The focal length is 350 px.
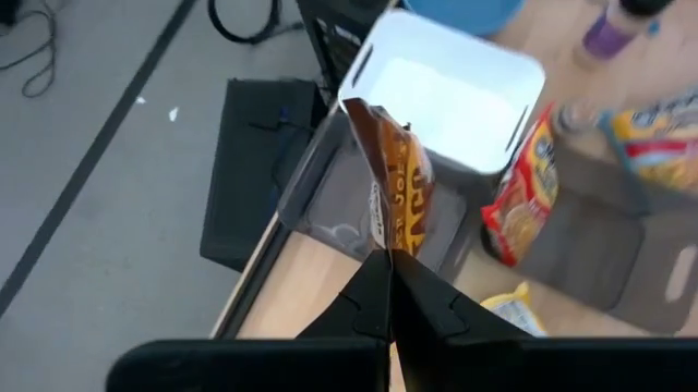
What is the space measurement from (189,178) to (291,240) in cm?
111.2

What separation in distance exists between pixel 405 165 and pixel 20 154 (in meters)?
2.03

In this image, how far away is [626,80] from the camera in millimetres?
438

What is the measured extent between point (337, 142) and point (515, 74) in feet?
0.71

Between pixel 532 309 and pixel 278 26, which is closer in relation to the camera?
pixel 532 309

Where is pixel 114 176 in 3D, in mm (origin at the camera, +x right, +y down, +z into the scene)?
(-976, -94, 1439)

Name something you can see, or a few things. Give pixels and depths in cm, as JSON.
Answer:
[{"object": "snack packet", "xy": [396, 243], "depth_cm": 10.5}]

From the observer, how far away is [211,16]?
131.1cm

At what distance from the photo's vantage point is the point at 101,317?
1330 millimetres

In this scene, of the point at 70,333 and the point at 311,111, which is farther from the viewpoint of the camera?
the point at 70,333

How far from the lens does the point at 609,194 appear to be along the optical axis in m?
0.41

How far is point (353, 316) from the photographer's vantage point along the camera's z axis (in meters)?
0.07

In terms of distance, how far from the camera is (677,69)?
1.424ft

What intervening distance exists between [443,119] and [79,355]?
1.59 m

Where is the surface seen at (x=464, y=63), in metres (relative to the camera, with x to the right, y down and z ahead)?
(0.136, -0.164, 0.424)

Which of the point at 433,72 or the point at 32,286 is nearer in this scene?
the point at 433,72

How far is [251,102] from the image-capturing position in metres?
0.87

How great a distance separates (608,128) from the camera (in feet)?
1.37
